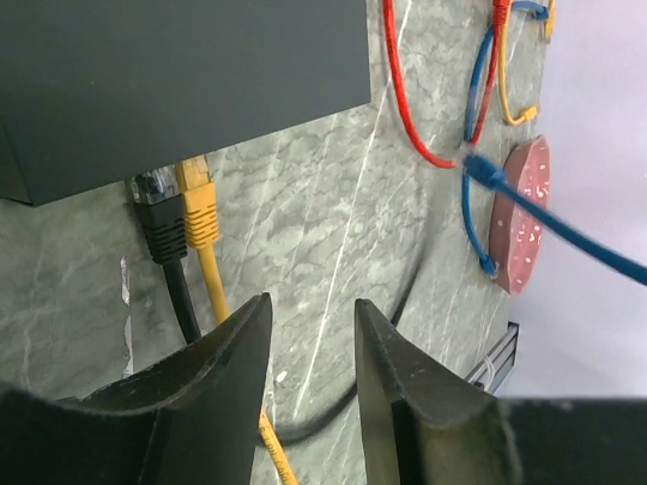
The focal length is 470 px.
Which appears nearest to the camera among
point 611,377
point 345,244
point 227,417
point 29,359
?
point 227,417

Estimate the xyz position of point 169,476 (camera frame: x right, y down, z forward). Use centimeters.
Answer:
(-2.0, 3.0, 6.0)

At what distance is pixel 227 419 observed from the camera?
91 mm

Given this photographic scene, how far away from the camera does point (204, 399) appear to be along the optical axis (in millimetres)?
74

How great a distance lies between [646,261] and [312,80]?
0.61m

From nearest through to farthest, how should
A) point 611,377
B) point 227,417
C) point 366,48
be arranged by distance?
point 227,417, point 366,48, point 611,377

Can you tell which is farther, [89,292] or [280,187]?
[280,187]

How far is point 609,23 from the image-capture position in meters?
0.59

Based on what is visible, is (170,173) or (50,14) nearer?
(50,14)

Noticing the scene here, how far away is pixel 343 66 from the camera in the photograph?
0.658 feet

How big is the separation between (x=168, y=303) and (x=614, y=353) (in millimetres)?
676

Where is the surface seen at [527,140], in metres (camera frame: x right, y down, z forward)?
(0.238, -0.118, 0.542)

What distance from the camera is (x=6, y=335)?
0.13 metres

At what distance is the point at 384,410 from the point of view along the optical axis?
0.242 feet

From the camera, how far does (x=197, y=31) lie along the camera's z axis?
13.9 centimetres

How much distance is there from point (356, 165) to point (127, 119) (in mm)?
161

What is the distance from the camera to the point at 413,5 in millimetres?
296

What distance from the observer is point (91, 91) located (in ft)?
0.39

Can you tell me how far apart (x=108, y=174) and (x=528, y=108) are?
21.86 inches

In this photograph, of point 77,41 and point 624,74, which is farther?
point 624,74

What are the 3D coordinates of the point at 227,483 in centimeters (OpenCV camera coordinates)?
(-1.9, 4.8, 9.2)

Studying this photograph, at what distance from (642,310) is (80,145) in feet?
2.33

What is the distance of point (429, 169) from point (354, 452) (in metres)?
0.21
